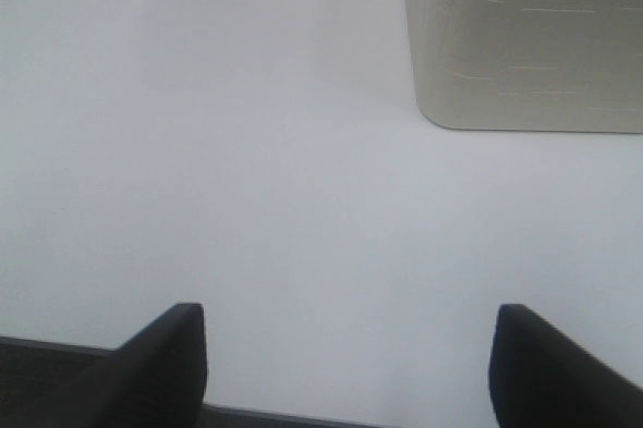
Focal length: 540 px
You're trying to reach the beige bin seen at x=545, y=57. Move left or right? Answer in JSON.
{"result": "right"}
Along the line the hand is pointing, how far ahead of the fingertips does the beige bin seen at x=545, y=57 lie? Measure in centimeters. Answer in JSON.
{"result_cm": 28.5}
